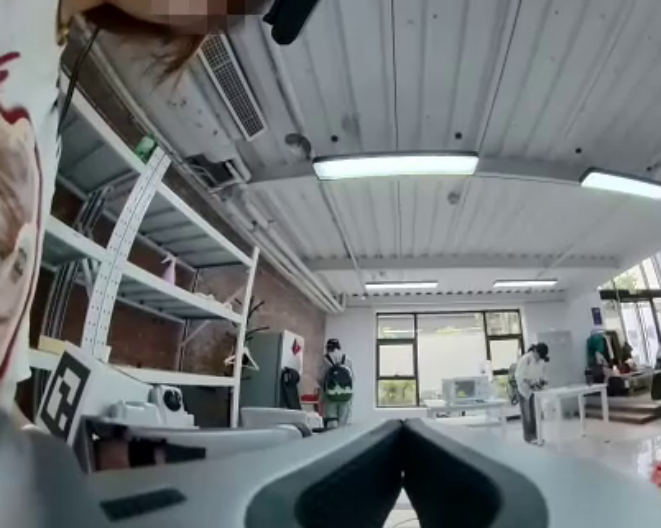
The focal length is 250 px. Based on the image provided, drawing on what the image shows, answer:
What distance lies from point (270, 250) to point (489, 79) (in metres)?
2.840

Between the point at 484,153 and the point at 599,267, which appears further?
the point at 599,267

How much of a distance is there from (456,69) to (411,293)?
14.015ft

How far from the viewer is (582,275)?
3250mm

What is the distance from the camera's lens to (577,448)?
1472 mm

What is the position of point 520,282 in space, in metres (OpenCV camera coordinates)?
(3.154, 0.234, 3.346)

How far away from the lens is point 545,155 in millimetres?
1660

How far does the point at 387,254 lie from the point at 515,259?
7.035 feet

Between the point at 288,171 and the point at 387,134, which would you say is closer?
the point at 387,134

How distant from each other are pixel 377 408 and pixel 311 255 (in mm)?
3247

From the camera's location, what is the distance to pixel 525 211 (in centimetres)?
238.1

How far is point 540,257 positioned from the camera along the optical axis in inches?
124.12

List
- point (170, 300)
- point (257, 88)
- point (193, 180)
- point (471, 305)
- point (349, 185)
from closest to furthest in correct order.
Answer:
1. point (170, 300)
2. point (257, 88)
3. point (193, 180)
4. point (349, 185)
5. point (471, 305)

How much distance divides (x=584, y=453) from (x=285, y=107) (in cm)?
462.6

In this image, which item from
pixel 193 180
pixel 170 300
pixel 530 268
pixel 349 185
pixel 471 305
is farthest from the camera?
pixel 471 305

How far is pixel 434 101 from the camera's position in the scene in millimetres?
1604

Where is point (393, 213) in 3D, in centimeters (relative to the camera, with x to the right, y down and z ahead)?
(73.7, -62.6, 290.3)

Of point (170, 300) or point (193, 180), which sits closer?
point (170, 300)

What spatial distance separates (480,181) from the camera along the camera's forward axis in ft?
7.159

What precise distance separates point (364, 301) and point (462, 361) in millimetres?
2460

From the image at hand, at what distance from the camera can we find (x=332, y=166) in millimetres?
1866

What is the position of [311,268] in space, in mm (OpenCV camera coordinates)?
(-315, 79, 4186)

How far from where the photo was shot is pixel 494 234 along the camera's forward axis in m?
2.902
